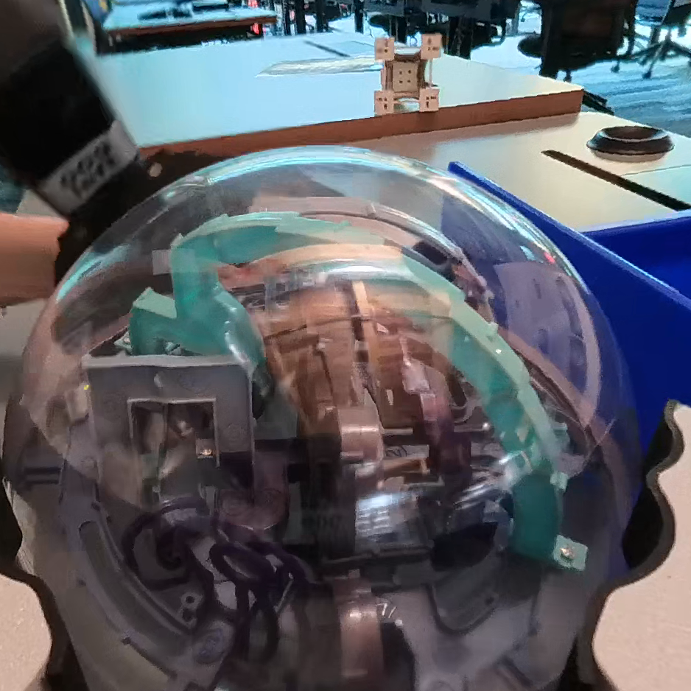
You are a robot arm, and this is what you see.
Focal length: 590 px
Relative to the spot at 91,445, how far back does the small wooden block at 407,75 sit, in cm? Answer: 73.5
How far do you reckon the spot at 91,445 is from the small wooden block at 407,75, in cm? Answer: 83.2
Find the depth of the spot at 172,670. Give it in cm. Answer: 10.3
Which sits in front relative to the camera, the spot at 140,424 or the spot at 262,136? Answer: spot at 140,424
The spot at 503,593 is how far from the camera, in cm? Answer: 10.8
